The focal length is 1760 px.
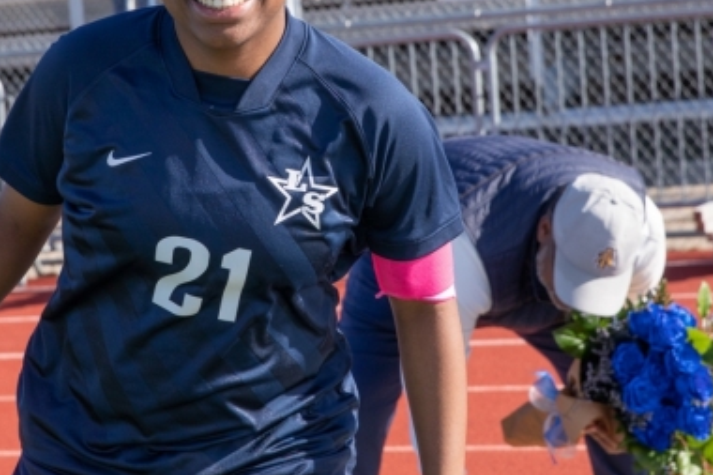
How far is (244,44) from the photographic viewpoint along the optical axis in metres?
2.38

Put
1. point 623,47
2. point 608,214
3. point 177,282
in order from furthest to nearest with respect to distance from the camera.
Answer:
point 623,47 → point 608,214 → point 177,282

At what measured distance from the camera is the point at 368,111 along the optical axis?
95.6 inches

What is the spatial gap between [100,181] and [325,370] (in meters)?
0.42

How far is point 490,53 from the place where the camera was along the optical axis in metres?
10.9

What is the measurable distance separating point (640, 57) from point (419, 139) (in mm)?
9044

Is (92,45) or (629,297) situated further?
(629,297)

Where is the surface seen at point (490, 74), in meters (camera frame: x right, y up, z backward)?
(0.83, 1.01, -10.91)

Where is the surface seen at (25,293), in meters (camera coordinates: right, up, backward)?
(-2.15, -0.37, -11.39)

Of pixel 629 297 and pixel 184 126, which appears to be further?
pixel 629 297

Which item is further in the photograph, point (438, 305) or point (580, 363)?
point (580, 363)

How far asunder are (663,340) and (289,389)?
1.88 metres

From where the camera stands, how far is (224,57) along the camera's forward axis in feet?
7.84

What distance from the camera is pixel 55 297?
2457mm

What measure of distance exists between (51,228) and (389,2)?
40.2 ft

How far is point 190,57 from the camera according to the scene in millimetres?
2412

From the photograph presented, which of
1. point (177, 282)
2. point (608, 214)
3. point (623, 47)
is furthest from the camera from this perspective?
point (623, 47)

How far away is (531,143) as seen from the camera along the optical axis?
4.42m

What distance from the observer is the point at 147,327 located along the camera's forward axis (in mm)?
2374

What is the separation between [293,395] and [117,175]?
392mm

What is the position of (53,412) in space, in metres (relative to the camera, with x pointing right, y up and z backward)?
(-0.42, -0.24, -2.45)

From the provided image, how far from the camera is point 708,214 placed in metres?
9.98

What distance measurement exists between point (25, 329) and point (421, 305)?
796 centimetres
